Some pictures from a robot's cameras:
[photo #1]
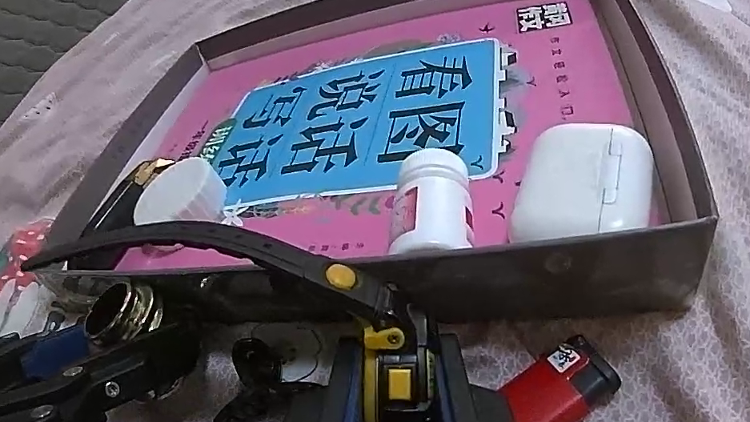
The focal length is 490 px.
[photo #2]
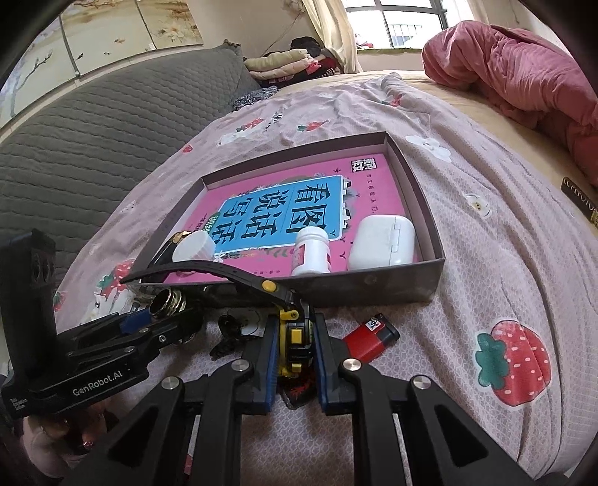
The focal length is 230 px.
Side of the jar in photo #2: left.
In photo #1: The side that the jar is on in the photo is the left.
